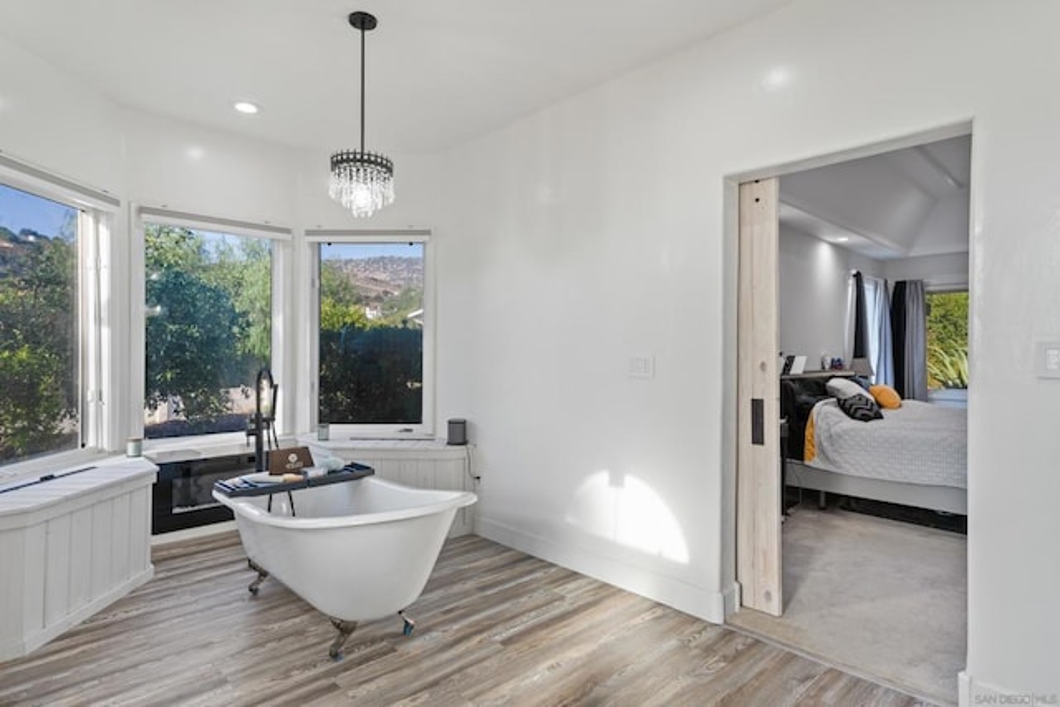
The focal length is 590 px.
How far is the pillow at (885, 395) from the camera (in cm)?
555.5
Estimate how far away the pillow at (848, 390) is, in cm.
543.4
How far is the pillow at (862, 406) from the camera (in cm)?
503.5
